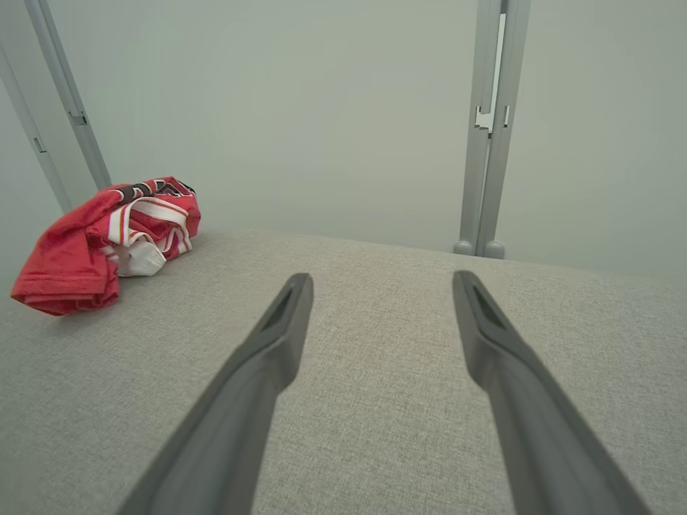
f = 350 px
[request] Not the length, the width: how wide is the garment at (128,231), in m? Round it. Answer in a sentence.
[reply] The garment at (128,231) is approximately 0.08 metres in width.
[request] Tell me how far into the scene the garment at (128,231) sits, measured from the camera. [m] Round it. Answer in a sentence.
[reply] Seen from the camera, the garment at (128,231) lies at a depth of 0.33 metres.
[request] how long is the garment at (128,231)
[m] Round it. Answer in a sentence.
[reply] A ruler laid along the garment at (128,231) would read about 0.21 metres.
